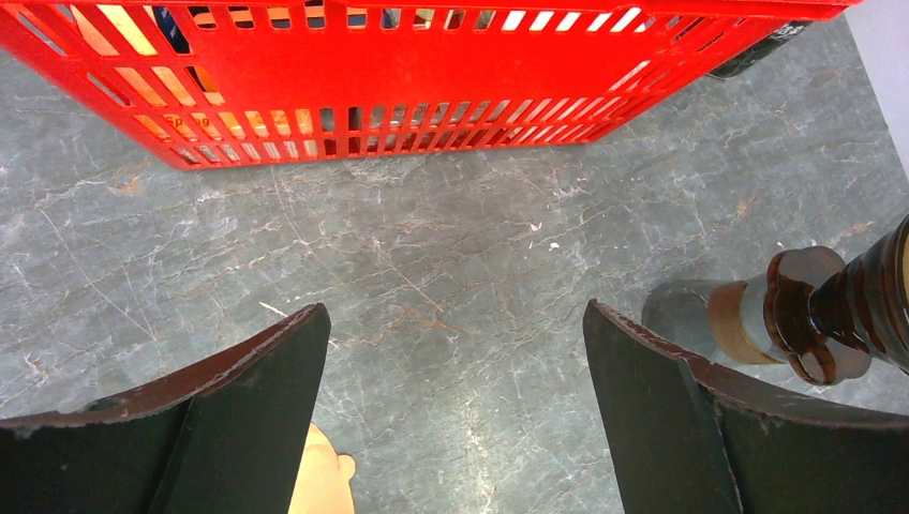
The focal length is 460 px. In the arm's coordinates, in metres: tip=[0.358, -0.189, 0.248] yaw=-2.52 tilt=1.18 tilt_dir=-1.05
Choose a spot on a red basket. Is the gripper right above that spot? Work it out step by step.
Red basket: pixel (308, 80)
Where the gripper would land: (389, 364)
Error right in the picture ≈ -0.064 m
Error up in the picture ≈ 0.142 m
Picture right, in the arm's axes = (cos(yaw), sin(yaw)) = (cos(-2.52), sin(-2.52)) = (-0.813, -0.582)
Picture up, in the arm's axes = (-sin(yaw), cos(yaw)) = (0.582, -0.813)
Move = error right * picture right + error up * picture up = -0.064 * (-0.813, -0.582) + 0.142 * (0.582, -0.813) = (0.135, -0.078) m
Goal = tip + move = (0.358, -0.189) + (0.135, -0.078) = (0.493, -0.267) m
Distance to move = sqrt(0.135^2 + (-0.078)^2) = 0.156 m
Lined up (within 0.02 m)? 0.156 >= 0.02, so no
